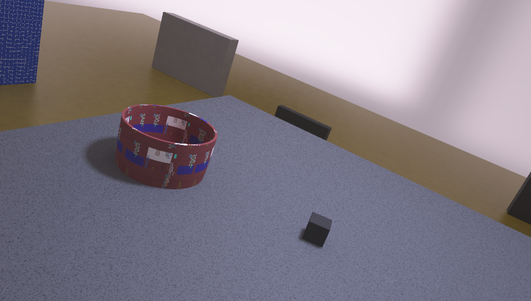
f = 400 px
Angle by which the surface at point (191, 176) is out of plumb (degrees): 4°
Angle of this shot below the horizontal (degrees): 21°
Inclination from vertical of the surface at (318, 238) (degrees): 0°
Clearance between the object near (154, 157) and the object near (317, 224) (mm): 178 mm
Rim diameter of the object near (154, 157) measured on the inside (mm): 139 mm
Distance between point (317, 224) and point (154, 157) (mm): 248 mm
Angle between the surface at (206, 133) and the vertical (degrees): 1°
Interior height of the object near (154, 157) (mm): 71 mm
